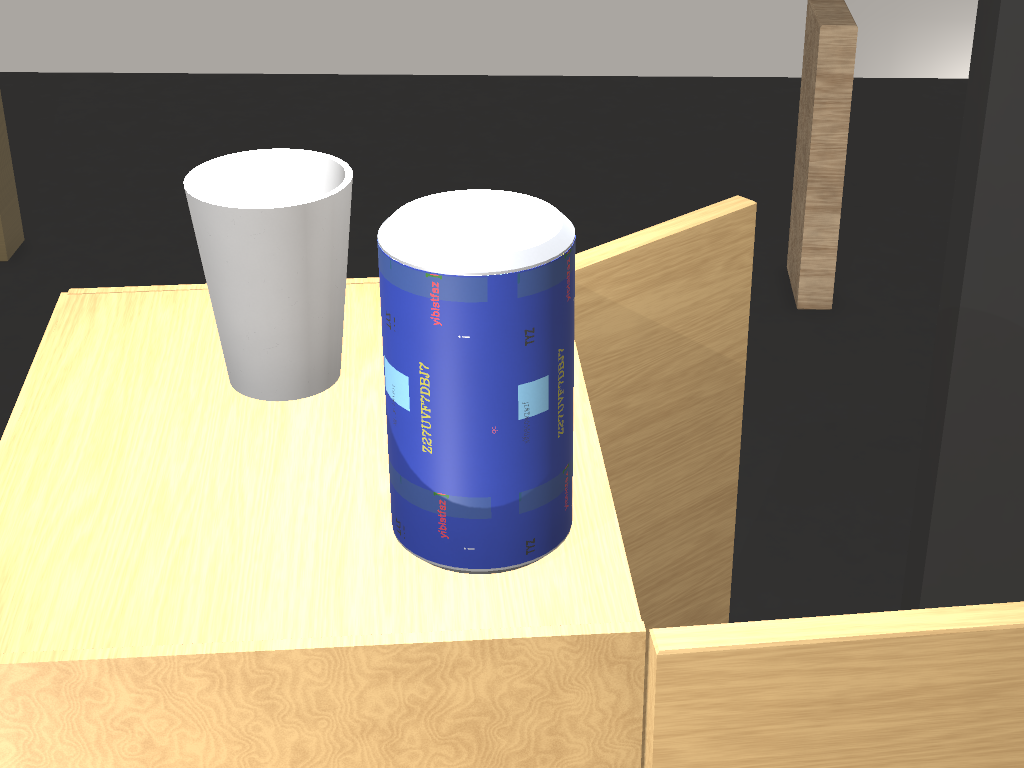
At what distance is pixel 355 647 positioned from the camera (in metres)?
0.536

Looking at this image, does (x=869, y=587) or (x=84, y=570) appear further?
(x=869, y=587)

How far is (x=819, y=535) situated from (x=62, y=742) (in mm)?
2433

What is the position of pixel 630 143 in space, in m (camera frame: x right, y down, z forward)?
(0.341, -0.692, 4.673)

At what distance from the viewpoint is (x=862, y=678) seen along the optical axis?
1.795ft

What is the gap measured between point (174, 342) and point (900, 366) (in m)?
2.874

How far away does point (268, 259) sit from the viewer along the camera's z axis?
0.647 m

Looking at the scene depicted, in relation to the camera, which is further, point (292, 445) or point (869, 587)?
point (869, 587)

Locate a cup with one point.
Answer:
(275,265)

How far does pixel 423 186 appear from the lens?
14.391 feet

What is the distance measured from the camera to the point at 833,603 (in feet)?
8.837

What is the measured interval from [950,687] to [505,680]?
0.152m

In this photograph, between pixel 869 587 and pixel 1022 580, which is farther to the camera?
pixel 869 587

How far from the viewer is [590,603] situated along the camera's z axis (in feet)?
1.827

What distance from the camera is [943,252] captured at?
13.015ft

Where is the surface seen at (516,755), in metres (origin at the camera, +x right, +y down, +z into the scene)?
(0.002, 0.129, 0.563)

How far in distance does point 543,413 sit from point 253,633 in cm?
12.2

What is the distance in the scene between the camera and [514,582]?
22.37 inches
